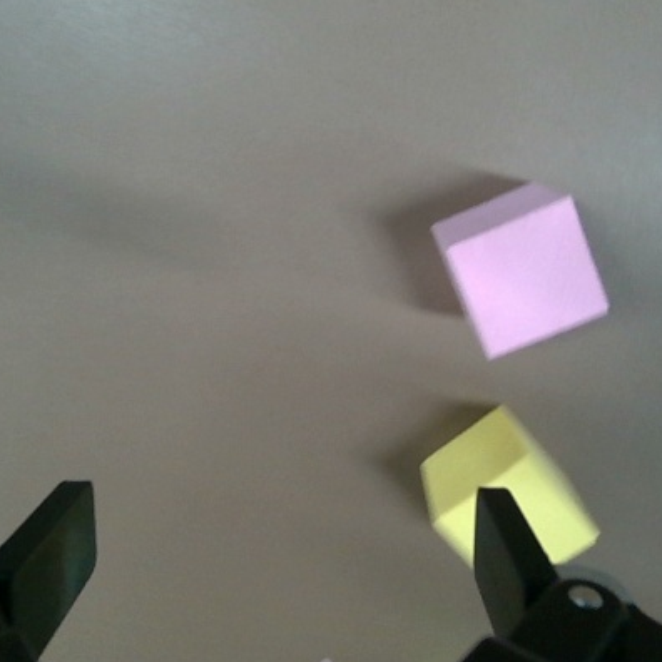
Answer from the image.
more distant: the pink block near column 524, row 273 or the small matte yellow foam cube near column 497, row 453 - the small matte yellow foam cube
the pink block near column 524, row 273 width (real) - 62 millimeters
